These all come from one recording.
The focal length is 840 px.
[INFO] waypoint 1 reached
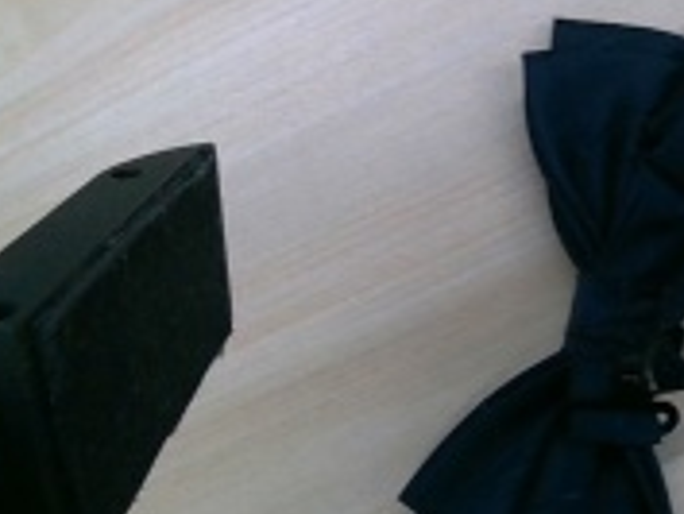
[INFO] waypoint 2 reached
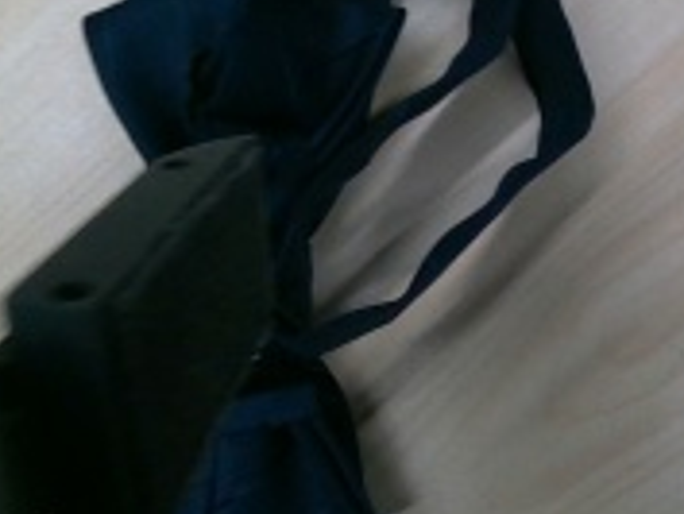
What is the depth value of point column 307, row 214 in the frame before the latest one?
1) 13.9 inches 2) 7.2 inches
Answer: 2
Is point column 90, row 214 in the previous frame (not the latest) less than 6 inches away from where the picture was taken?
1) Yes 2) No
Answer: 1
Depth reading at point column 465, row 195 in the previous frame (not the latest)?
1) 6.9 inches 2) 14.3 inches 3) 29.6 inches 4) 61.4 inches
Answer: 1
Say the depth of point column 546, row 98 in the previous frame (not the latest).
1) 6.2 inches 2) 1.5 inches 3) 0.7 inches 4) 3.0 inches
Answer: 1
